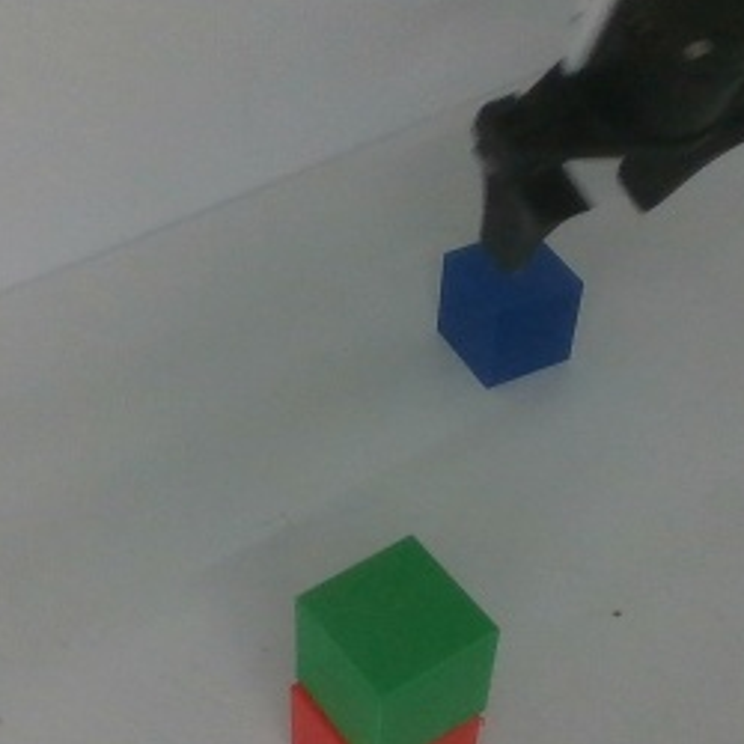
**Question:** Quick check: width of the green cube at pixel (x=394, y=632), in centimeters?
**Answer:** About 6.5 centimeters.

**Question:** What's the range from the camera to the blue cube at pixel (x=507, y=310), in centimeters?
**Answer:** Somewhere near 63.1 centimeters.

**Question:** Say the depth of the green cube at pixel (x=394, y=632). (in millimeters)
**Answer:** 445 millimeters or so.

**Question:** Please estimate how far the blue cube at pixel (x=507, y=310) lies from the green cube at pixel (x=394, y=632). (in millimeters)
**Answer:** ~233 millimeters

